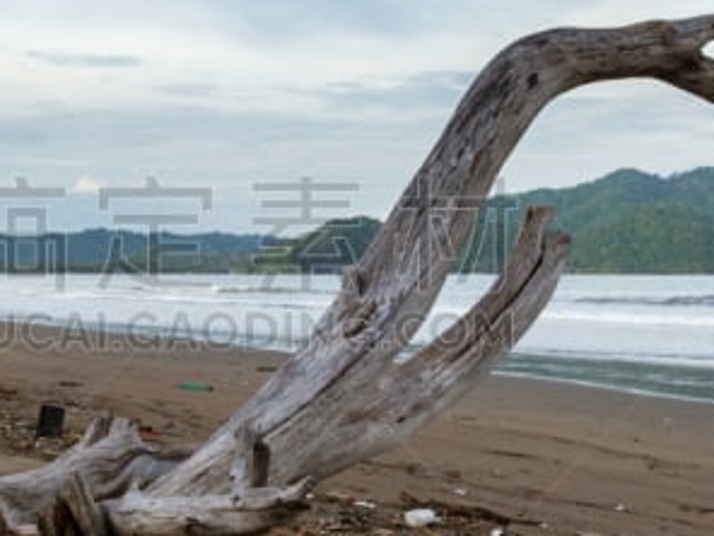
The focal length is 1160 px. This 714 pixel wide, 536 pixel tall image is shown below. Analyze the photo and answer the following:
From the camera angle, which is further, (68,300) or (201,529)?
(68,300)

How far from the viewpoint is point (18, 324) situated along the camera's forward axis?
25.6m

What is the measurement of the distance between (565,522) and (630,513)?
0.78m

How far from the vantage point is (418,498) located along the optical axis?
8.03m

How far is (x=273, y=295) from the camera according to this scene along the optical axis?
43539 mm

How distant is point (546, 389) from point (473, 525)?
8.92 metres

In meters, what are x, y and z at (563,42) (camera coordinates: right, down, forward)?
(0.77, -0.86, 4.52)

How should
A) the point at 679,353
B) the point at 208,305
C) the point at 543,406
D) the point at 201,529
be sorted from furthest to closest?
the point at 208,305
the point at 679,353
the point at 543,406
the point at 201,529

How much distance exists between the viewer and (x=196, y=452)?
4.27 m

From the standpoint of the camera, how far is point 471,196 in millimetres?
4490

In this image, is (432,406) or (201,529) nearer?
(201,529)

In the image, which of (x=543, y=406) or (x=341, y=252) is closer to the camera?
(x=543, y=406)

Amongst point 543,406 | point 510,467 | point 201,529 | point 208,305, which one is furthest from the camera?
point 208,305

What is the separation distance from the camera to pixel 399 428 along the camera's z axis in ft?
14.2

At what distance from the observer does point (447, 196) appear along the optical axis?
4448 mm

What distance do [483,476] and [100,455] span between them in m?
5.34

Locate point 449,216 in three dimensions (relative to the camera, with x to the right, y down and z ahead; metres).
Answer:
(0.34, -0.20, 4.47)

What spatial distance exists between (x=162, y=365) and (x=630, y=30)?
13.5 metres

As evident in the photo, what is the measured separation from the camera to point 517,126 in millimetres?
4550

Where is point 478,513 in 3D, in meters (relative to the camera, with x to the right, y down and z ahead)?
(0.78, 1.60, 7.71)

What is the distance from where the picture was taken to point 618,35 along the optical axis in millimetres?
4557

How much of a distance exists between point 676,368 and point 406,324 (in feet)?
53.0

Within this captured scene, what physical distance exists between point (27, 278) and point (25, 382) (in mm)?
46972
